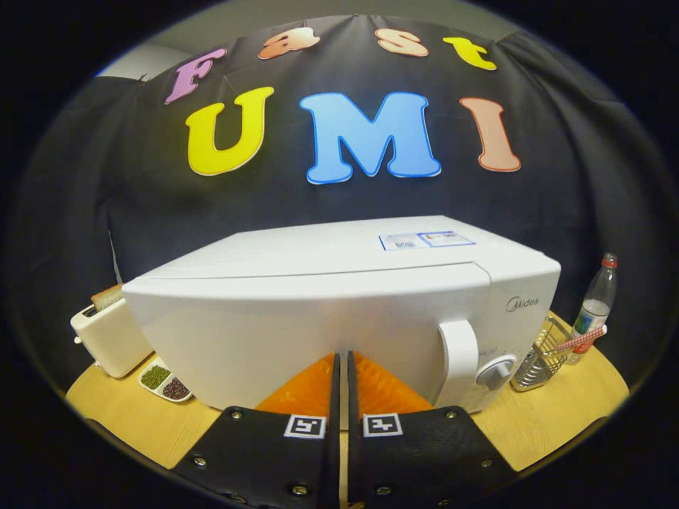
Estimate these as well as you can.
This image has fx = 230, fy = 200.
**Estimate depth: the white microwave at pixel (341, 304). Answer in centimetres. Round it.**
Around 13 cm.

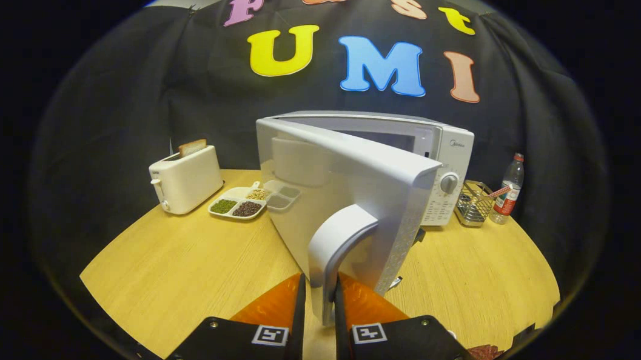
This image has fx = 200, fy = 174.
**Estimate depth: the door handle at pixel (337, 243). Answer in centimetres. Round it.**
Around 11 cm.

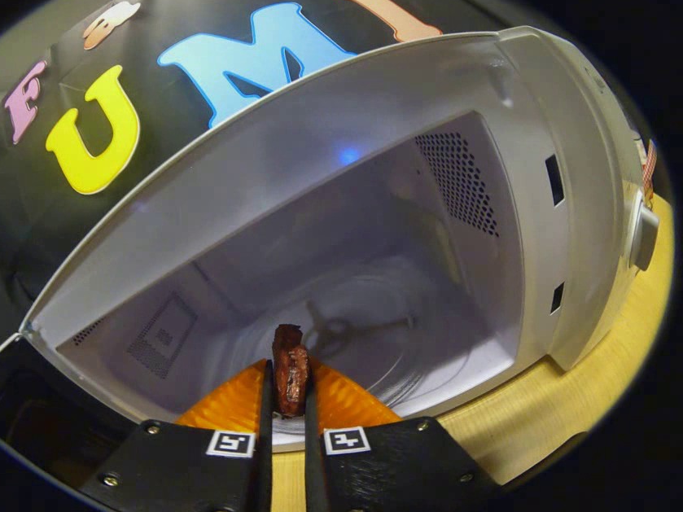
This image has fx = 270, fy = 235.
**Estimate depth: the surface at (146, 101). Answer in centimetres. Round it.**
Around 34 cm.

